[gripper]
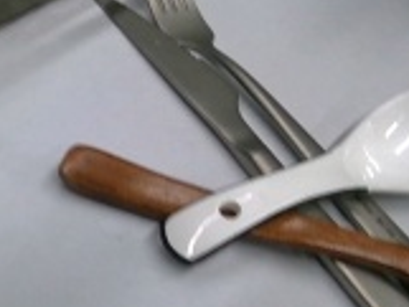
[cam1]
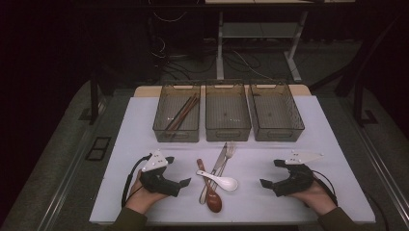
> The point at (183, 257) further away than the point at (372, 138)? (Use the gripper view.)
no
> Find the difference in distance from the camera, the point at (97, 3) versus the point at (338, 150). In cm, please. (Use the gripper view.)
5.9
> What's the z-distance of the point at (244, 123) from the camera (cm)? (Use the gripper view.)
21.1
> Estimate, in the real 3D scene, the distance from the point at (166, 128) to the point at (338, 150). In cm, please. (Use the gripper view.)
6.0
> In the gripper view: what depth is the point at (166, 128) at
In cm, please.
20.7
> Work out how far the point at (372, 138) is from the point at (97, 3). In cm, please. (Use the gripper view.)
13.4
